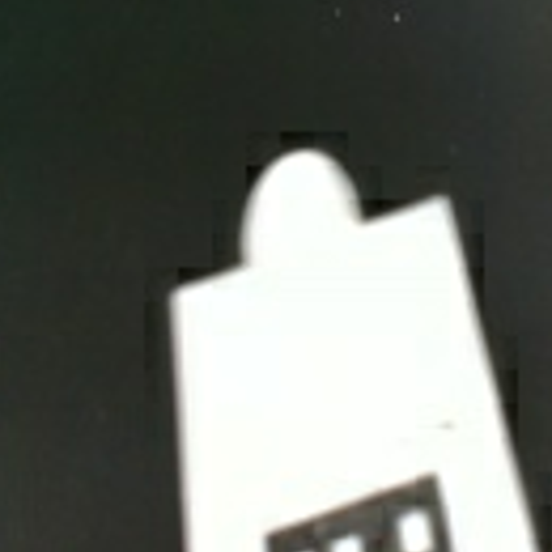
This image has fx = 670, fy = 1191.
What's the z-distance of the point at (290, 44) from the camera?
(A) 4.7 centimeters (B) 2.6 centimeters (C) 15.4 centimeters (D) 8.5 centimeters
C
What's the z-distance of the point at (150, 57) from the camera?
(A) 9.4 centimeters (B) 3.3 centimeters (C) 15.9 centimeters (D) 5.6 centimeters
C
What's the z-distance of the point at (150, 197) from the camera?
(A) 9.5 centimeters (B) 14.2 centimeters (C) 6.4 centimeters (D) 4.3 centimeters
B
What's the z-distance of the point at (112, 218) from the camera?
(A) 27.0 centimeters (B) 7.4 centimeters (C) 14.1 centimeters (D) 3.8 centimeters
C
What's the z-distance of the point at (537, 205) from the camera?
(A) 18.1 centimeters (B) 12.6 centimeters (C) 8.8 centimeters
B
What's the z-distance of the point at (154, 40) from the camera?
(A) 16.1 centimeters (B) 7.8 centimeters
A
